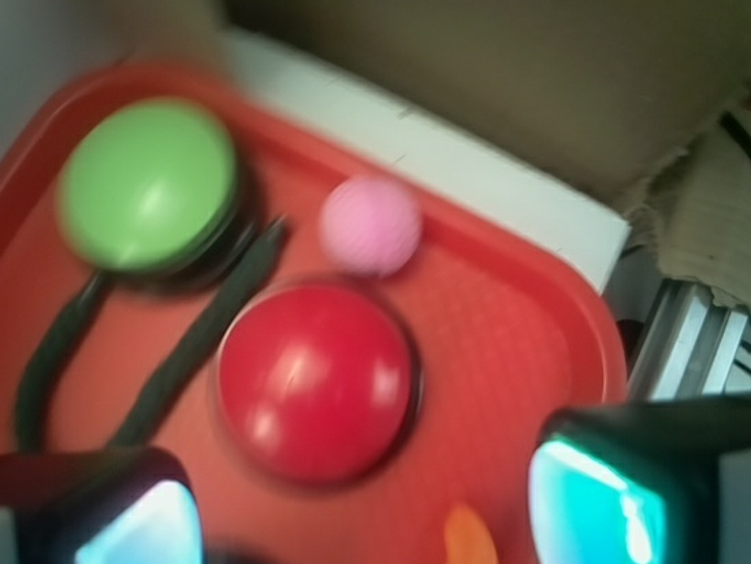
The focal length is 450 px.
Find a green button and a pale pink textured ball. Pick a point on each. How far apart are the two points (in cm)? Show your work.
Green button: pixel (149, 180), depth: about 17.2 cm
Pale pink textured ball: pixel (371, 214), depth: about 17.3 cm
Difference across the image: about 8.8 cm
Depth difference = 17.3 - 17.2 = 0.1 cm
Straight-line distance = sqrt(difference across the image^2 + depth difference^2) = sqrt(8.8^2 + 0.1^2) = 8.8 cm
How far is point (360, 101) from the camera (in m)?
0.225
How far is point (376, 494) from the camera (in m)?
0.185
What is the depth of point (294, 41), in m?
0.238
